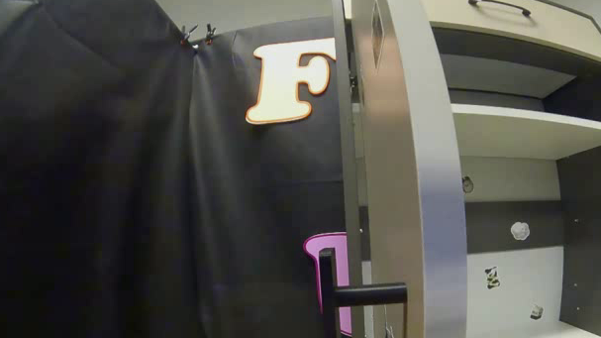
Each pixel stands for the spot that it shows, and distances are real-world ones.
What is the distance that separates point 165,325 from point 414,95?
70.2 cm

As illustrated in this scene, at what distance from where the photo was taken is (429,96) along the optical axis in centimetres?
11.3

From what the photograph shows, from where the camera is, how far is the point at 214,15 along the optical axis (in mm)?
963

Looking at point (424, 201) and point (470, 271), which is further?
point (470, 271)

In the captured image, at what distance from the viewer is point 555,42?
34.8cm

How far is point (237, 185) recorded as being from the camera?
79.0 cm

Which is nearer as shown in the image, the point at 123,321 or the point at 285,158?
the point at 123,321

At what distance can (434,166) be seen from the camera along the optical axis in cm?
10.5

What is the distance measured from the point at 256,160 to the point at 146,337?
532 millimetres

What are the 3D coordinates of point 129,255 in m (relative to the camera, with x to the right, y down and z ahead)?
(-0.334, 0.164, 0.524)

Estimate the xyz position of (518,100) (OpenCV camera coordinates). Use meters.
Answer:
(0.496, -0.218, 0.612)

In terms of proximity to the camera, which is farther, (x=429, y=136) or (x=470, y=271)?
(x=470, y=271)

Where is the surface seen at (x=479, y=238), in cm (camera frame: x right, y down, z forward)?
(37.2, 14.9, 56.7)

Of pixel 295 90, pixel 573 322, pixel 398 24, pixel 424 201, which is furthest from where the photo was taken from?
pixel 295 90

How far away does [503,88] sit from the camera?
1.938 ft

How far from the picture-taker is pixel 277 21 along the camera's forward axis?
920 mm

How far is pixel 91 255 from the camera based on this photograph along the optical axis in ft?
1.377

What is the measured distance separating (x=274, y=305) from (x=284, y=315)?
0.039 metres

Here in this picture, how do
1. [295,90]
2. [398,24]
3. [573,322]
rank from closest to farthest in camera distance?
[398,24], [573,322], [295,90]

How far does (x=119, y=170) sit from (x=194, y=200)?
285 mm

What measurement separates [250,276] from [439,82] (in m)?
0.736

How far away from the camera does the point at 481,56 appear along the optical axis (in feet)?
1.511

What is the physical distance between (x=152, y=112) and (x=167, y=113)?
0.075 meters
